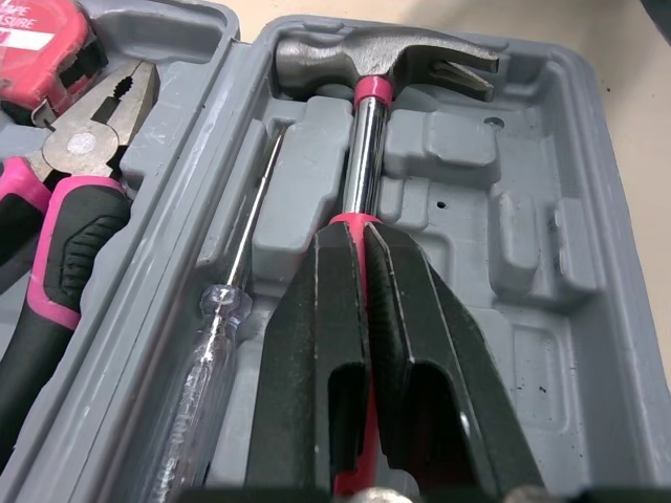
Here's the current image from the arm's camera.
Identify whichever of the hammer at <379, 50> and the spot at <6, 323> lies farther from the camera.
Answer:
the hammer at <379, 50>
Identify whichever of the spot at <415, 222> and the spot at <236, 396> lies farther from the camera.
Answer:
the spot at <415, 222>
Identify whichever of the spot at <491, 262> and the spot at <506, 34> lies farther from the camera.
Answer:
the spot at <506, 34>
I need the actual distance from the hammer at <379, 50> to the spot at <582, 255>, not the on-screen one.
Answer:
3.6 inches
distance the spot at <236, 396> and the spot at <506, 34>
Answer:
7.4 inches
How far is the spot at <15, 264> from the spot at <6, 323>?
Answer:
0.7 inches
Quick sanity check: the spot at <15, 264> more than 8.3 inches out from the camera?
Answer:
no
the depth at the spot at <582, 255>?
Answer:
4.3 inches
